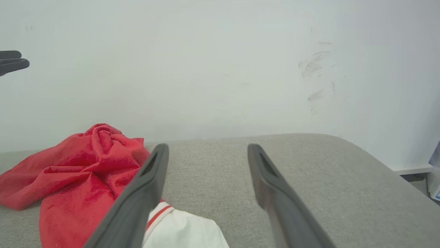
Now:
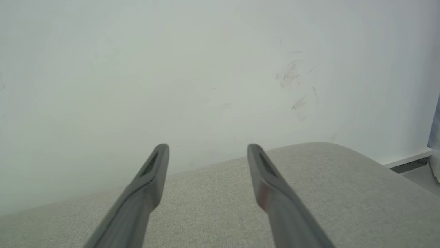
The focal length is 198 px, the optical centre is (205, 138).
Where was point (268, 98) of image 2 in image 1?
[286, 84]
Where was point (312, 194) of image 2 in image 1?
[315, 175]
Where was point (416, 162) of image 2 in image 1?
[414, 176]
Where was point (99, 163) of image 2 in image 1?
[112, 119]
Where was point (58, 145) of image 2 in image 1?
[75, 94]
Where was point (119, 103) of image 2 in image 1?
[141, 64]
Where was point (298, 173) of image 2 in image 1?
[304, 157]
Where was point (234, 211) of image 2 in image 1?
[241, 177]
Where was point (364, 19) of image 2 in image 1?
[398, 23]
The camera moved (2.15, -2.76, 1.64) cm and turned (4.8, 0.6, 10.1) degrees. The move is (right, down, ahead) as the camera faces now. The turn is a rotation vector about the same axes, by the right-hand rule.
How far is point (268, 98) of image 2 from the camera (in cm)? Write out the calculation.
In image 1: (286, 84)
Lens distortion: small
Without the rotation = (286, 84) rotated by (-4.8, -0.6, -10.1) degrees = (273, 89)
Parallax in y = 89 - 98 = -9 px, too small to triangulate
Depth ~ 54.9 cm
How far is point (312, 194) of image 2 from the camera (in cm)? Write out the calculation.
In image 1: (315, 175)
Lens distortion: small
Without the rotation = (315, 175) rotated by (-4.8, -0.6, -10.1) degrees = (320, 172)
Parallax in y = 172 - 194 = -22 px
Pixels from centre = 172 - 138 = 34 px
Depth = (focal length * move down - pixels from centre * move ahead) / parallax = (198 * (-2.76) - 34 * 1.64) / (-22) = (-546.48 - 55.76) / (-22) = -602.24 / (-22) = 27.4 cm
